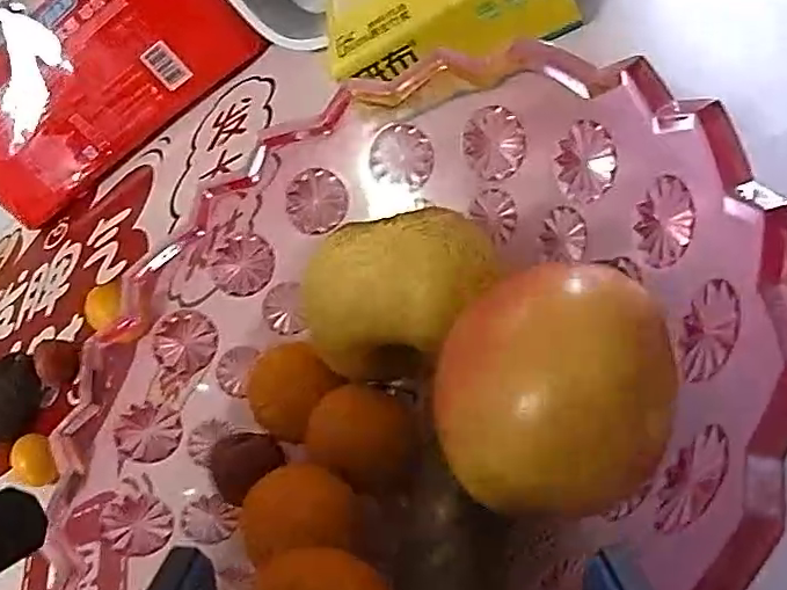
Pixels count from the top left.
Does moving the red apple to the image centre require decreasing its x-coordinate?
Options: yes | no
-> yes
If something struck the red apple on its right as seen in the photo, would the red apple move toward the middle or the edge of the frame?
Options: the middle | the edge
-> the middle
